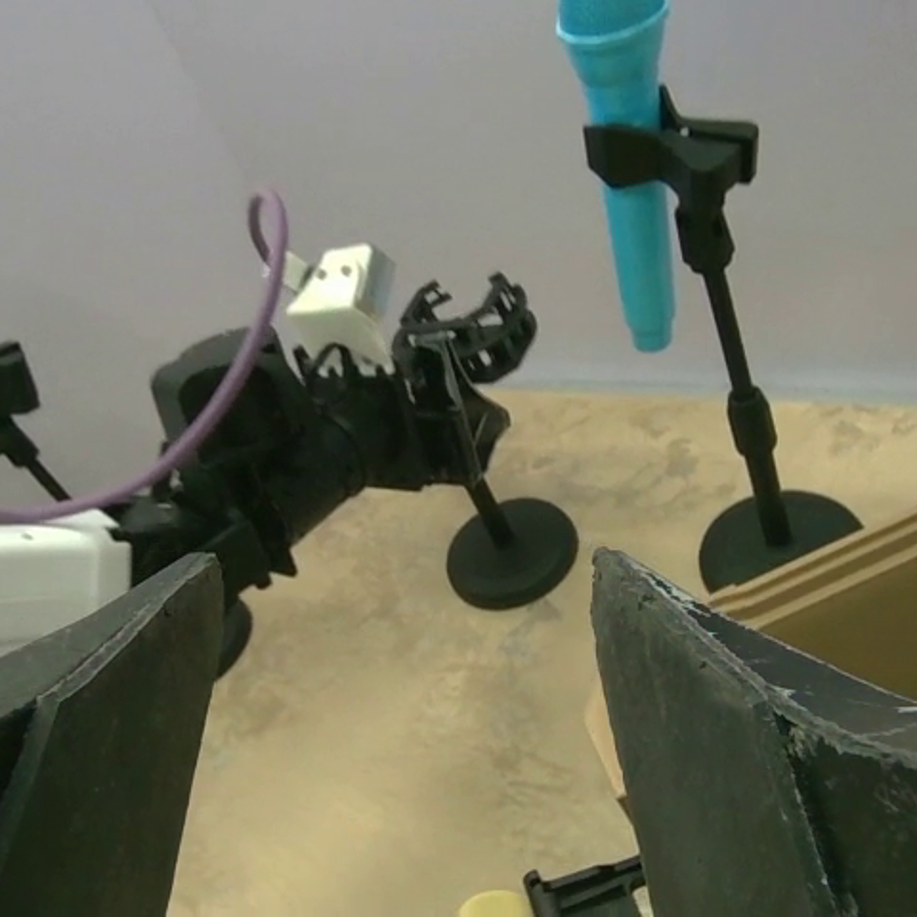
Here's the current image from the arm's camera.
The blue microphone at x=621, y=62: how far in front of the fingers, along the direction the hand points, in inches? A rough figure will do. around 12 in
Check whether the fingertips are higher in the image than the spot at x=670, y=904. yes
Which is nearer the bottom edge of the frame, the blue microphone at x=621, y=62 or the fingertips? the fingertips
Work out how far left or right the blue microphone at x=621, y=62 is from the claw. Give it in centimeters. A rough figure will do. right by 10 cm
